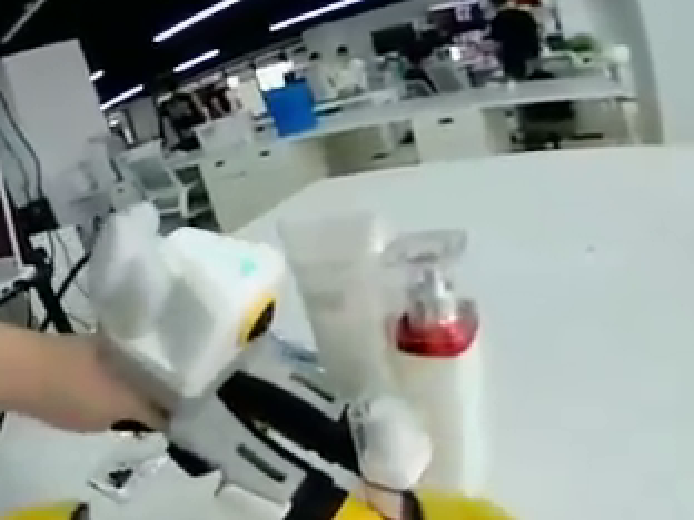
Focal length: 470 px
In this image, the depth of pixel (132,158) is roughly 3448 millimeters.
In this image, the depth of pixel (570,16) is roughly 4429 millimeters.
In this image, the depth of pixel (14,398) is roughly 182 millimeters.
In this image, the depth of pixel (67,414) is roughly 189 millimeters.
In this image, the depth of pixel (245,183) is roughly 2967 millimeters.
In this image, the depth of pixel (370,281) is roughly 228 millimeters.
